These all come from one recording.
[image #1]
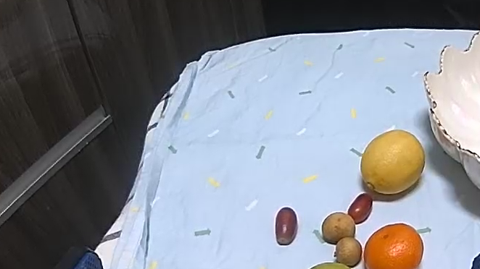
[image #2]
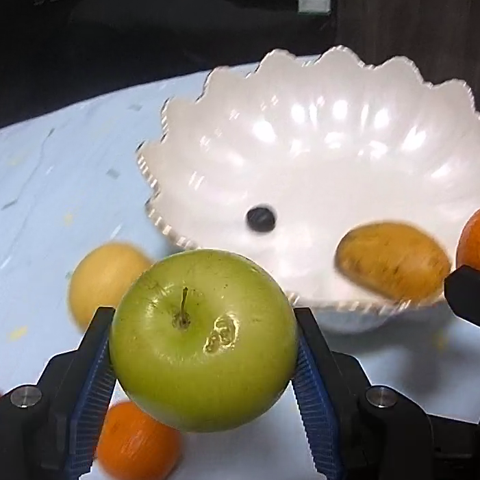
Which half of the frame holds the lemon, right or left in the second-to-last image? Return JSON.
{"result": "right"}
